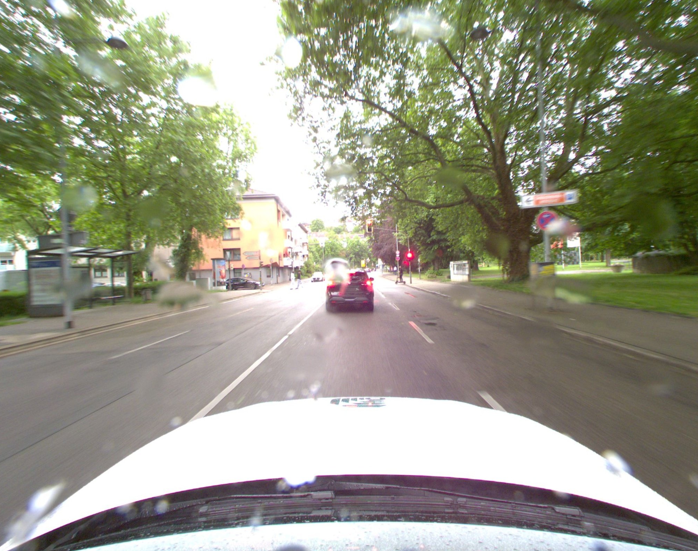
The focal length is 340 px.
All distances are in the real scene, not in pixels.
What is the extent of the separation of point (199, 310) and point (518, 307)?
13.8 m

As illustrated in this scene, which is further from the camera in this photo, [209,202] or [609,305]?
[209,202]

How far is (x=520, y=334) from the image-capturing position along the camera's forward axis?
786cm

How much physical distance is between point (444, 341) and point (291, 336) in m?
3.47

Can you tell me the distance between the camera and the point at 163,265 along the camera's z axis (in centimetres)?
5001

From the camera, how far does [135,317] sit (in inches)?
507

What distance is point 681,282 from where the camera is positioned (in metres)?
15.9

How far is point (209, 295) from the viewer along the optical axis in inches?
940

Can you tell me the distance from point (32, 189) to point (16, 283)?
615 cm

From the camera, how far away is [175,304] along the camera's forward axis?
58.8 ft

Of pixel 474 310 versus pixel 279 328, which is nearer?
pixel 279 328

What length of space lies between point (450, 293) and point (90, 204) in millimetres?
21115

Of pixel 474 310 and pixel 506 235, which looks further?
pixel 506 235

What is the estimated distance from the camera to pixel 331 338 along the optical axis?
7.55 meters

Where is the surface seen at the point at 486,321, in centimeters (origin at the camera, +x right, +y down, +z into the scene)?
(397, 130, 969)

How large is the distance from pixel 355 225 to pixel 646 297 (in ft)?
51.6

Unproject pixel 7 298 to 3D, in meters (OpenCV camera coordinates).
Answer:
(-14.37, 0.94, 14.40)

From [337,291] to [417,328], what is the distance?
4261mm

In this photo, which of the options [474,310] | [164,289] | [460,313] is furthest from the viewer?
[164,289]

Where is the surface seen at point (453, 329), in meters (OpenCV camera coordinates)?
(2.69, 1.35, 8.67)

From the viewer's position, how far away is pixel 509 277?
2129cm

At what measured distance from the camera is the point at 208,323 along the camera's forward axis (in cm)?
1105

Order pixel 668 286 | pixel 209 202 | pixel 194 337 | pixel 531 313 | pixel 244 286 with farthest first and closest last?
pixel 244 286
pixel 209 202
pixel 668 286
pixel 531 313
pixel 194 337
